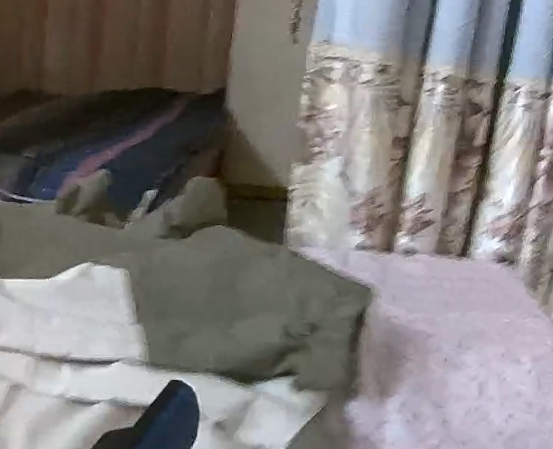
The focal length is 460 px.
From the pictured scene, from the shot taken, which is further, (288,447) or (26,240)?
(26,240)

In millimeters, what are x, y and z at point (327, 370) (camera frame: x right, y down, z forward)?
(31, 96, 291)

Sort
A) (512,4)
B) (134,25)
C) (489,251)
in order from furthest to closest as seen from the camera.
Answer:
(134,25), (489,251), (512,4)

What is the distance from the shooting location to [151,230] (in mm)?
468

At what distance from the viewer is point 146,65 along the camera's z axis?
10.204 ft

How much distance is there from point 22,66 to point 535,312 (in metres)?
3.835

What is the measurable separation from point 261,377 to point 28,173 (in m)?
1.413

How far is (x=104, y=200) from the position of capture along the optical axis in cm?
52.8

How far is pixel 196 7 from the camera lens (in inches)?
115.13

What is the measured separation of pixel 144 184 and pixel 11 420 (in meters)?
1.181

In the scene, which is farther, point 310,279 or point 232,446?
point 310,279

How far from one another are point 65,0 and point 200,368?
355.5cm

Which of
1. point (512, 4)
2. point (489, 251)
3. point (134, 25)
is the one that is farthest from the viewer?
point (134, 25)

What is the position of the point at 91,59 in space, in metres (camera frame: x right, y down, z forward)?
(-1.436, -1.210, 3.103)

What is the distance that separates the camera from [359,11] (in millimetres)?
479

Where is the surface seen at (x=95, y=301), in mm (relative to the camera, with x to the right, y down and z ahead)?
(-142, 56, 333)

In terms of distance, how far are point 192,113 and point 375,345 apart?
217.8cm

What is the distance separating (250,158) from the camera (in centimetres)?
271.2

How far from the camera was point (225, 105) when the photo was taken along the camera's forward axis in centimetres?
262.1

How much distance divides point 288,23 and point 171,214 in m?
2.225

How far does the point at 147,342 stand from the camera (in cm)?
30.0

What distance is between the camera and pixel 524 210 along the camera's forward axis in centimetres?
52.3
